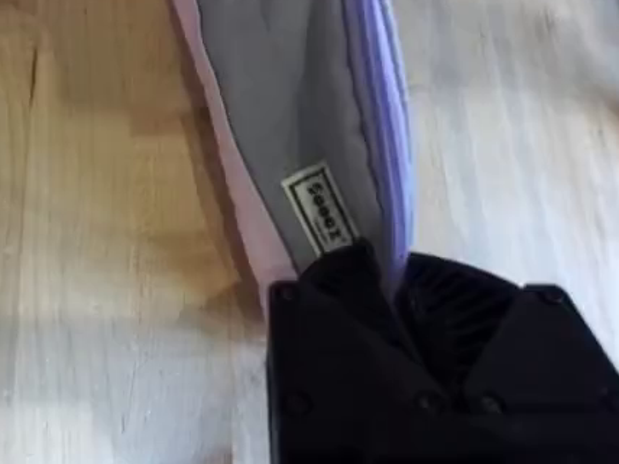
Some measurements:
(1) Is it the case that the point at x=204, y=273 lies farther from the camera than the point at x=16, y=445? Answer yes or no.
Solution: Yes.
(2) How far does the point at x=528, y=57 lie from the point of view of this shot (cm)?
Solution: 38.1 centimetres.
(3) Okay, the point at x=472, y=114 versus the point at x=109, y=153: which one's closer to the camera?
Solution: The point at x=109, y=153.
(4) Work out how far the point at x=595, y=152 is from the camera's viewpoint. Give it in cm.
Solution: 38.1 centimetres.
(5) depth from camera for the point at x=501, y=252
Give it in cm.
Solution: 32.6 centimetres.
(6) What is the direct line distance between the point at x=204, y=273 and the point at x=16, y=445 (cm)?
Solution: 10.6 centimetres.
